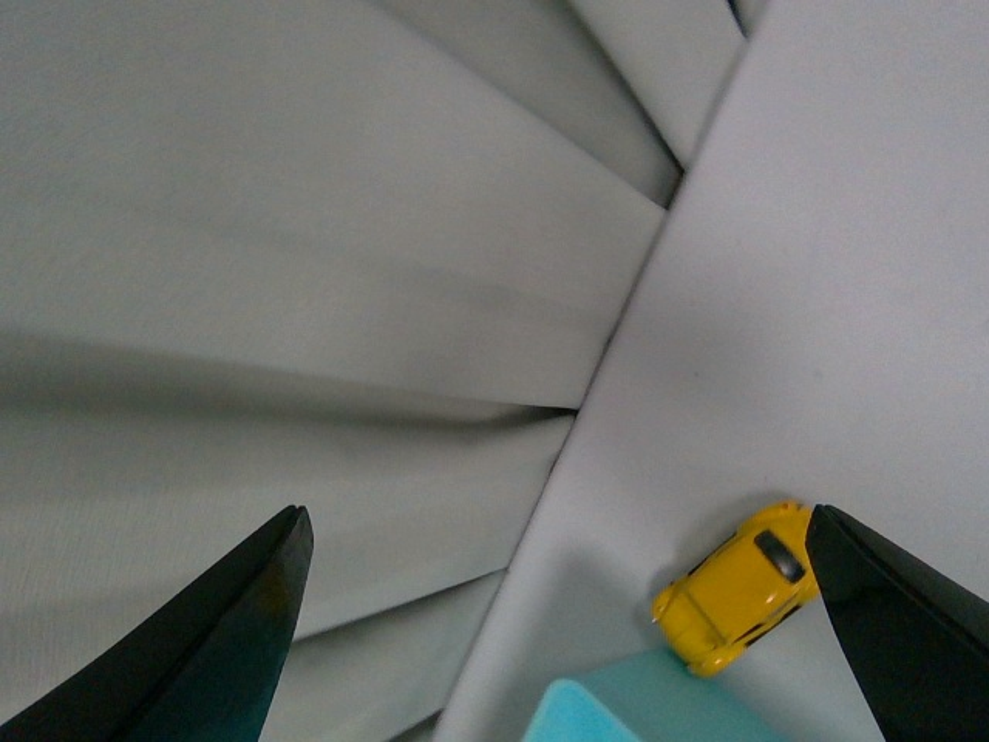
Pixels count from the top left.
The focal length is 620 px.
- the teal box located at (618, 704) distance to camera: 0.27 meters
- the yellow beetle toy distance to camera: 0.30 meters
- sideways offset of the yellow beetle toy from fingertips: 0.11 meters right
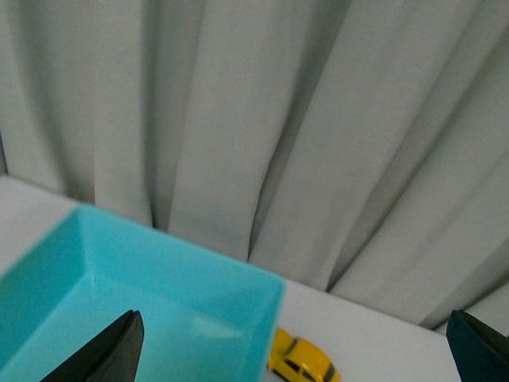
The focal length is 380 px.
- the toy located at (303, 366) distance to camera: 0.41 meters
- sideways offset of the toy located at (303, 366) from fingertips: 0.04 meters right
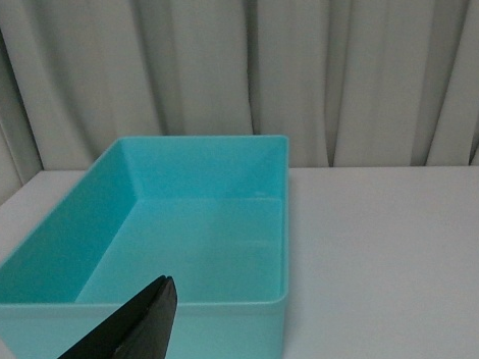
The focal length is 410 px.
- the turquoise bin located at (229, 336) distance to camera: 0.31 meters
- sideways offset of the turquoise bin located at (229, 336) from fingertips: 0.06 meters left
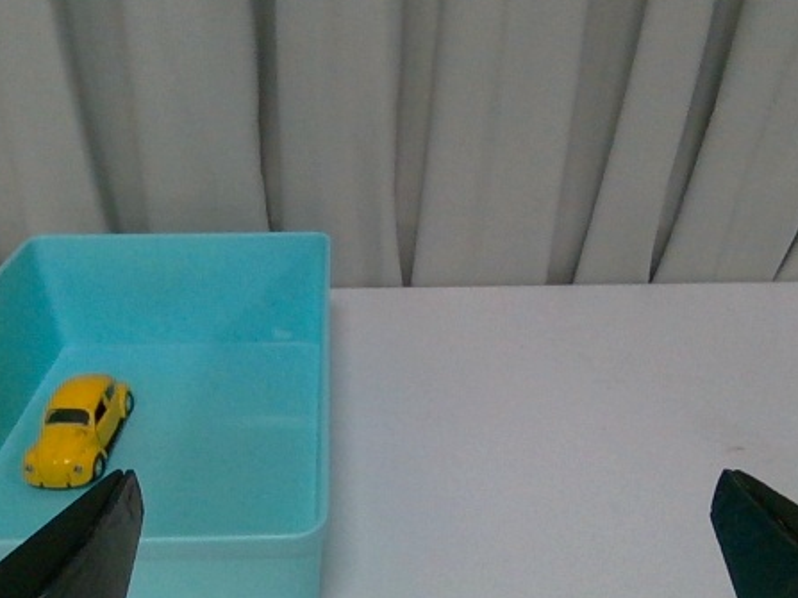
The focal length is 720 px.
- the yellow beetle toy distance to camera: 0.44 meters
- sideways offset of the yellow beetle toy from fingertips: 0.18 meters left
